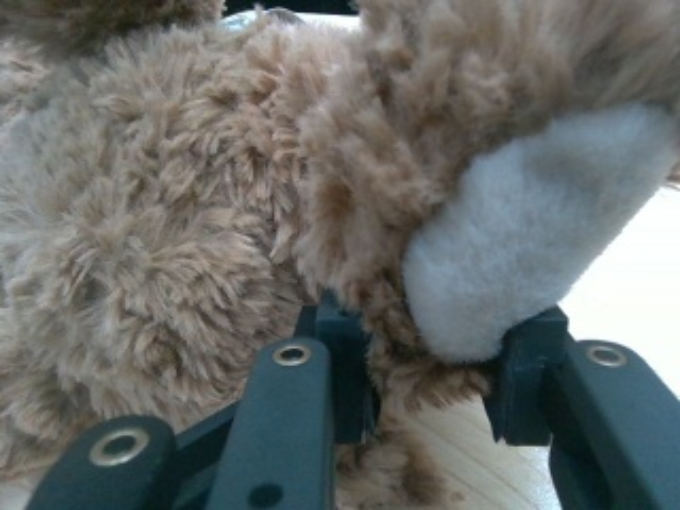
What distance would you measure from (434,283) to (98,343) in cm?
6.7

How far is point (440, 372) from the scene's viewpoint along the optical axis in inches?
3.15

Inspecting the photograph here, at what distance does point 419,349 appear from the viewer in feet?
0.26

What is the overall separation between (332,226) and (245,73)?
4.2 centimetres

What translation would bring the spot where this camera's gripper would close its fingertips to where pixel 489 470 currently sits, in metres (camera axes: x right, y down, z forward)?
(0.027, 0.060, 0.026)

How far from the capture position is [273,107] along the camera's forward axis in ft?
0.31

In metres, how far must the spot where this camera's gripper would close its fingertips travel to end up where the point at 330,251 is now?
0.04

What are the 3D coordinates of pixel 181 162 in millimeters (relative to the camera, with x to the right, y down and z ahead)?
(-31, -18, 93)

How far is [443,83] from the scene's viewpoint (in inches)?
2.34

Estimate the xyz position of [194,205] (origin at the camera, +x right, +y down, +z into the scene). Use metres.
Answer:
(-0.028, -0.010, 0.093)

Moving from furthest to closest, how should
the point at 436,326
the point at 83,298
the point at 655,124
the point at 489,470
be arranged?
the point at 489,470
the point at 83,298
the point at 436,326
the point at 655,124

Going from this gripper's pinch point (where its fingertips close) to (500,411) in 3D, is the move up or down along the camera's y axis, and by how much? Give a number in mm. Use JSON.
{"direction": "down", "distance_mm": 21}

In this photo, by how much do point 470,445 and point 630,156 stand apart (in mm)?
117

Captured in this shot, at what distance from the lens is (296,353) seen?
0.07m

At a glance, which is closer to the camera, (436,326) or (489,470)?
(436,326)

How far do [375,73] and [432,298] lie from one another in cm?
3.5

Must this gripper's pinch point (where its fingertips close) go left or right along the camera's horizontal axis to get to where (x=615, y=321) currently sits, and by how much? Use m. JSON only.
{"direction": "right", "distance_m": 0.086}

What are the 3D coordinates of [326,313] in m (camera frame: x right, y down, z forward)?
(-0.002, 0.010, 0.078)

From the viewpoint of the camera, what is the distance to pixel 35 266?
0.10 metres

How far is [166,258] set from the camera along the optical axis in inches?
3.56

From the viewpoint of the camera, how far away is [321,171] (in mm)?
77

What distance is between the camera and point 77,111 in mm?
101

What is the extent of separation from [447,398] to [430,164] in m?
0.04

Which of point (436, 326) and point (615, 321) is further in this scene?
point (615, 321)

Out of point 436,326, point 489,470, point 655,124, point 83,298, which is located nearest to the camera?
point 655,124

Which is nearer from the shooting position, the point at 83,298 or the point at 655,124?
the point at 655,124

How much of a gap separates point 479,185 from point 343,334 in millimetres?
33
